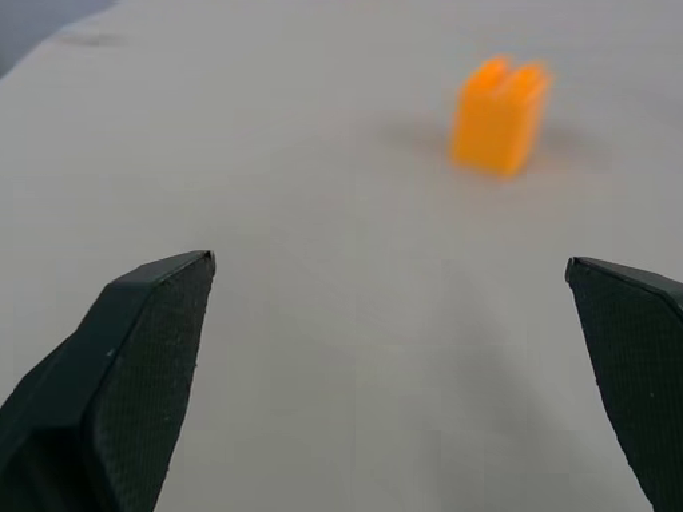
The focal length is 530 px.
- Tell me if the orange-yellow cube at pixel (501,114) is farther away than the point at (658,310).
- yep
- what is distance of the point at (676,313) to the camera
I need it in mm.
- 70 mm
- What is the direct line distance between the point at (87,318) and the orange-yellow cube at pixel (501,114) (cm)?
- 19.6 cm
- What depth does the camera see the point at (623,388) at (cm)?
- 8.3 cm
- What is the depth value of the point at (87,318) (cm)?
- 7.0 cm
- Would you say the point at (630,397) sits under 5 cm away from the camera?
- nope
